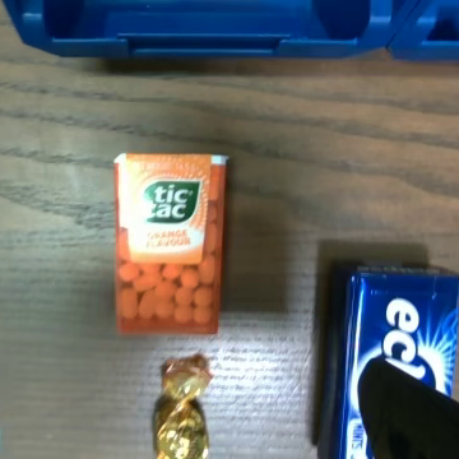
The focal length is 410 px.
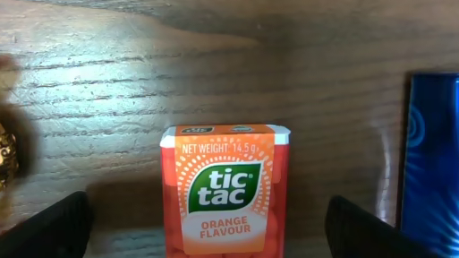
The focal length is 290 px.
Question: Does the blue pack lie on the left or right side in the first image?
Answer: right

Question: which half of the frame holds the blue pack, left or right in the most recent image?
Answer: right

